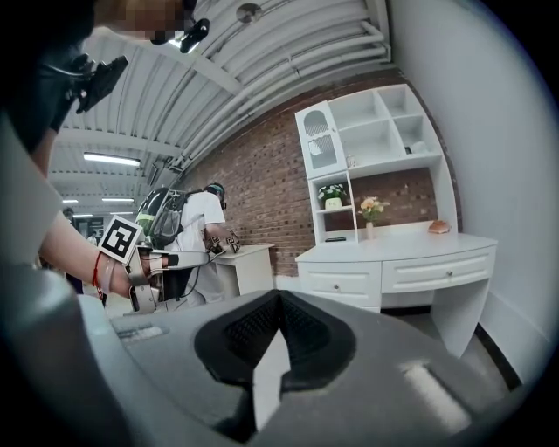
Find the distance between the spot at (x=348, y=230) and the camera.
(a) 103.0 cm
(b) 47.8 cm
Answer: a
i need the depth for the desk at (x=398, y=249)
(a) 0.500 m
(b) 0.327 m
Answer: a
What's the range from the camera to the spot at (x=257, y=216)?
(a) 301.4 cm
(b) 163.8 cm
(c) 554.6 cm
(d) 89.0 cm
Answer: b
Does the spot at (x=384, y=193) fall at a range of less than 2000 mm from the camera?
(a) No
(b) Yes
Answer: b
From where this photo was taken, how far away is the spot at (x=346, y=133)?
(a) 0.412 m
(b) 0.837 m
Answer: b
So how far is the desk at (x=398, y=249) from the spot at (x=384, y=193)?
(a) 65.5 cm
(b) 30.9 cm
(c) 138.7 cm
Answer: a
